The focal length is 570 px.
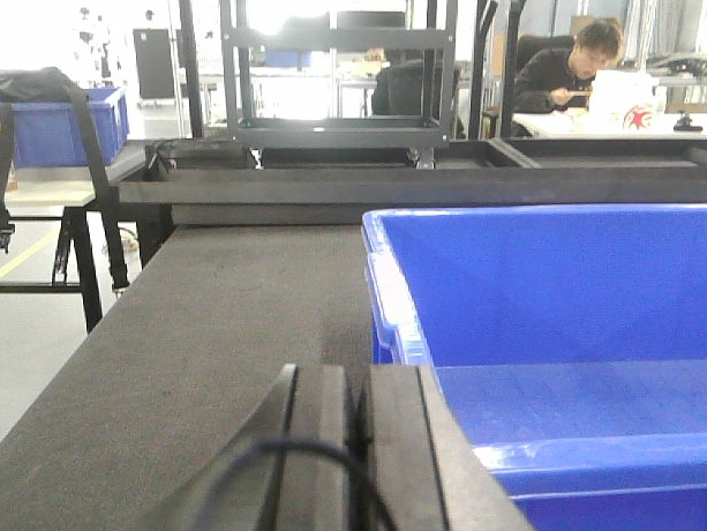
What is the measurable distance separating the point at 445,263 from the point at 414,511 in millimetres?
509

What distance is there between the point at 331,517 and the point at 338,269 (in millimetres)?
835

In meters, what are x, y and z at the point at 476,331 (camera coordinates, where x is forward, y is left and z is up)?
(0.598, -0.129, -0.069)

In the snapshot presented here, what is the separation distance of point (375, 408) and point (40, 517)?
1.482 ft

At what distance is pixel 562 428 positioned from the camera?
512mm

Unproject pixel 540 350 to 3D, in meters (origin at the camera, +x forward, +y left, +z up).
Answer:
(0.607, -0.197, -0.089)

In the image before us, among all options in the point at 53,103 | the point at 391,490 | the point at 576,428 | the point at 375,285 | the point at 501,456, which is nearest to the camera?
the point at 391,490

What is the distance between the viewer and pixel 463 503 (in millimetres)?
73

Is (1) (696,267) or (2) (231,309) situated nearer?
(1) (696,267)

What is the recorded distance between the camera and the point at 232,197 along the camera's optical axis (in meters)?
1.044

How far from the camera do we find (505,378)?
0.586 m

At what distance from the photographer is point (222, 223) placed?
109.1cm

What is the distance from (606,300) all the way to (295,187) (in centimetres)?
61.1

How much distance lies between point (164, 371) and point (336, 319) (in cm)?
22.2

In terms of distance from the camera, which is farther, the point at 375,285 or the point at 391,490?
the point at 375,285

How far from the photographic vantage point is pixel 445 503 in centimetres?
7.3

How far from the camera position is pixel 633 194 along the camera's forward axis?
996 millimetres

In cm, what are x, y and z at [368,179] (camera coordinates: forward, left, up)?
(105.3, -2.8, 16.1)

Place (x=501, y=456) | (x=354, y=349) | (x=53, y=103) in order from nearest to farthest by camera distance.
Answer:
(x=501, y=456)
(x=354, y=349)
(x=53, y=103)

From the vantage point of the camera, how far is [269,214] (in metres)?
1.085

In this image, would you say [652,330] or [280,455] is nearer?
[280,455]

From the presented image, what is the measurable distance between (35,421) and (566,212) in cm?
54.7

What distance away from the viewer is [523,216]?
557mm
